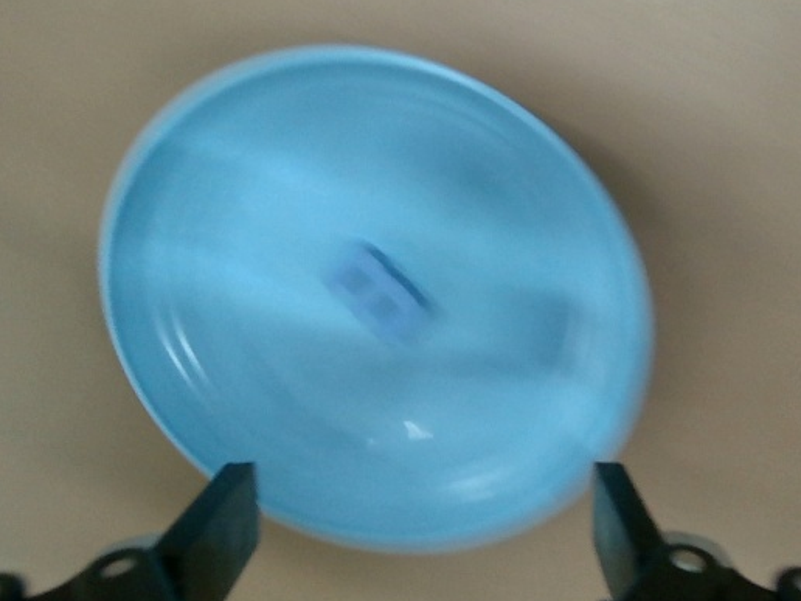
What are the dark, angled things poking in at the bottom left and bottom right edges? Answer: The gripper's fingers
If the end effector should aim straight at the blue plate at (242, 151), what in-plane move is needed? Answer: The offset is 6.8cm to the left and 9.3cm up.
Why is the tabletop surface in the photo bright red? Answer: The surface isn't bright red; it is a plain tan or beige.
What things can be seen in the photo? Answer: A round blue dish with a small bluish-purple block in it, a beige surface, and two black gripper fingers.
